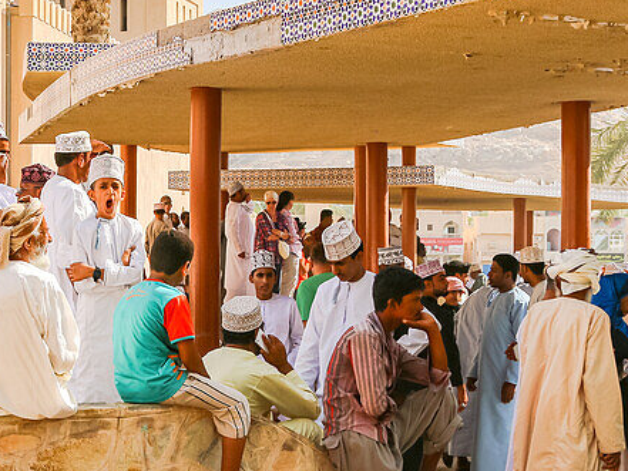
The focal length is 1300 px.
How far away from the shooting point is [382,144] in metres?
16.0

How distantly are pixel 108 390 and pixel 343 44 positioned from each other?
2746mm

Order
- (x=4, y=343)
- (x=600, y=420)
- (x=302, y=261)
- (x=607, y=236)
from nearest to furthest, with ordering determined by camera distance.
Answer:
(x=4, y=343), (x=600, y=420), (x=302, y=261), (x=607, y=236)

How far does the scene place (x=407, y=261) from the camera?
28.5 ft

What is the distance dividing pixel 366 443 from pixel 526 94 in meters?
5.15

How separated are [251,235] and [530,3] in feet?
22.9

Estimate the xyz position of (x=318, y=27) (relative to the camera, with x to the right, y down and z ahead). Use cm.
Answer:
(2, -128, 810)

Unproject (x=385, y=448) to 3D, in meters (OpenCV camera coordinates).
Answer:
(0.41, 1.24, 7.60)

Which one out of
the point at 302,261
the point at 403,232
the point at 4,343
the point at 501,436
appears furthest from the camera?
the point at 403,232

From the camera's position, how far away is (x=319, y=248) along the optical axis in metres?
11.7

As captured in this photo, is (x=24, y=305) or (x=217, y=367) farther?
(x=217, y=367)

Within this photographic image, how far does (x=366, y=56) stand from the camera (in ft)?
29.8

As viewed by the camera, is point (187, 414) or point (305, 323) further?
point (305, 323)

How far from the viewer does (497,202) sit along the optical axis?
3116cm

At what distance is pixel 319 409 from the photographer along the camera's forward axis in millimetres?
8277

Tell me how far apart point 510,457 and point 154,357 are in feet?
8.39

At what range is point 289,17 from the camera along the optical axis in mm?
8276

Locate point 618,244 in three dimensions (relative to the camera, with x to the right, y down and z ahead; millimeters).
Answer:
(15750, 492, 70394)

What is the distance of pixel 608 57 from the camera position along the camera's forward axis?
977 centimetres

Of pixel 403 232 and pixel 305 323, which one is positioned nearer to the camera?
pixel 305 323

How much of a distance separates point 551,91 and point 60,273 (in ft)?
16.1

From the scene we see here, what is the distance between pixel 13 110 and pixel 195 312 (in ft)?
57.2

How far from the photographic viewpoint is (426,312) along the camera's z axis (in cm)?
759
